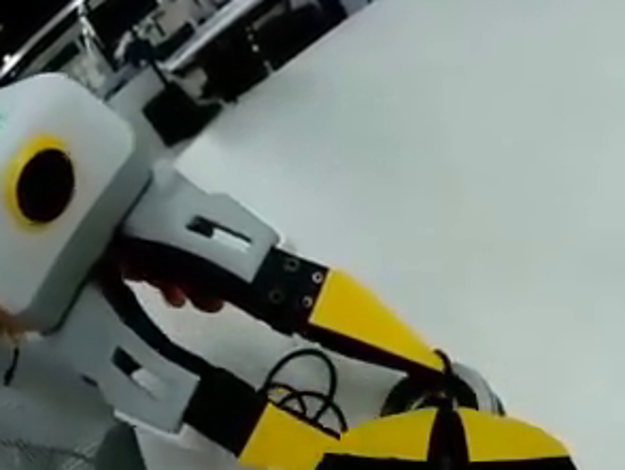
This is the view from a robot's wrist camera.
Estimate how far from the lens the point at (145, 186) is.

0.162 meters

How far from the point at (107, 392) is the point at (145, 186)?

0.074 meters

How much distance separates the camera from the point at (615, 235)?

0.156 meters

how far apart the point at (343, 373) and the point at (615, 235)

0.134 meters

